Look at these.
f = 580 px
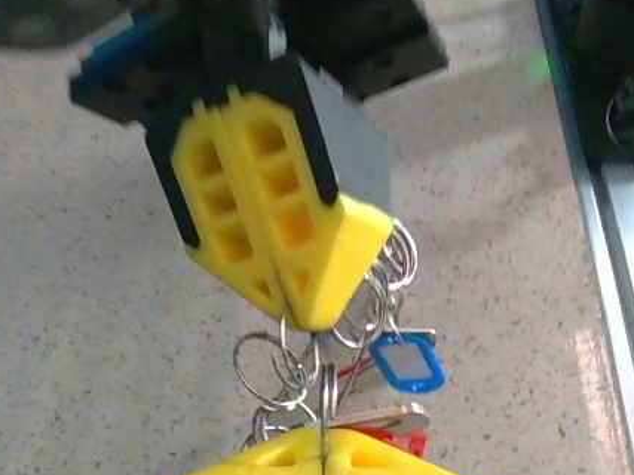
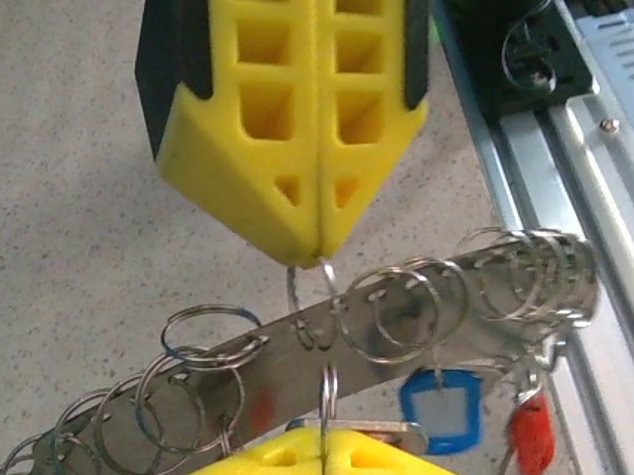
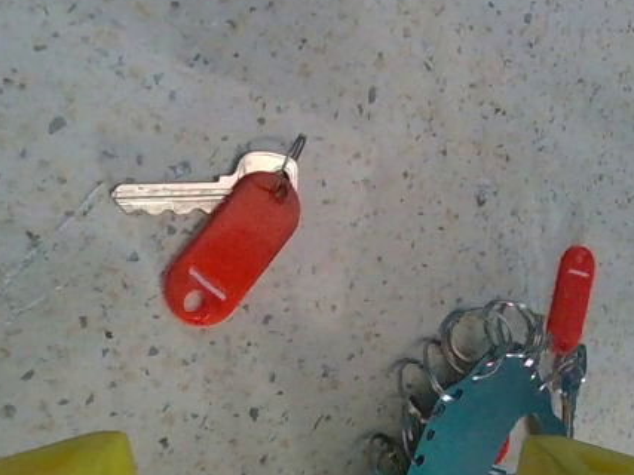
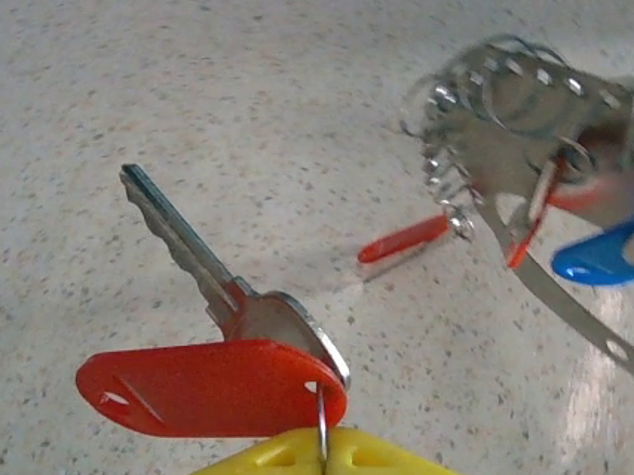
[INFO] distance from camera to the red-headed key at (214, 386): 9.0 centimeters.
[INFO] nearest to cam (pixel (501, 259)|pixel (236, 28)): Pixel (501, 259).
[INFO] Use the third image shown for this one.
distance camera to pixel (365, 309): 19.3 centimeters.
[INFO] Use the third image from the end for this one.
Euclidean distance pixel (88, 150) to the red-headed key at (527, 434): 35.7 centimeters.
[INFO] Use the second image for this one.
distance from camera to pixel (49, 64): 50.9 centimeters.
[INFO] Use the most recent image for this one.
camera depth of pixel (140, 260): 27.6 centimeters.
